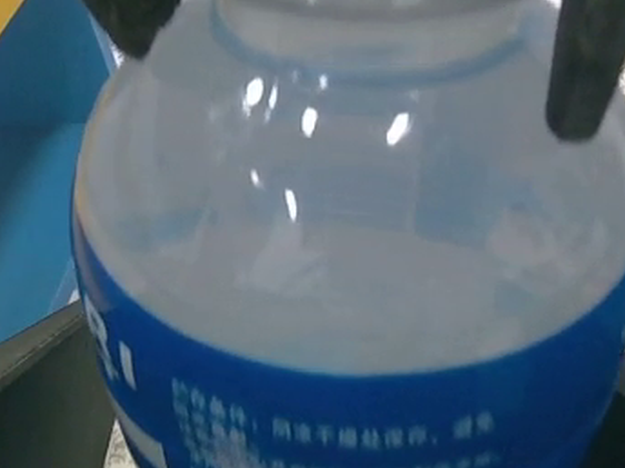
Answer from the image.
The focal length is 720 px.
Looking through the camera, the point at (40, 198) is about 41.1 cm away.
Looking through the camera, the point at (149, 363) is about 6.0 cm away.
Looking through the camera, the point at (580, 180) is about 5.4 cm away.
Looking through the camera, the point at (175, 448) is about 6.6 cm away.
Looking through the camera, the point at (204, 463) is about 6.4 cm away.
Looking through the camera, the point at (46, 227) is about 39.5 cm away.
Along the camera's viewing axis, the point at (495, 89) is 5.0 cm out.
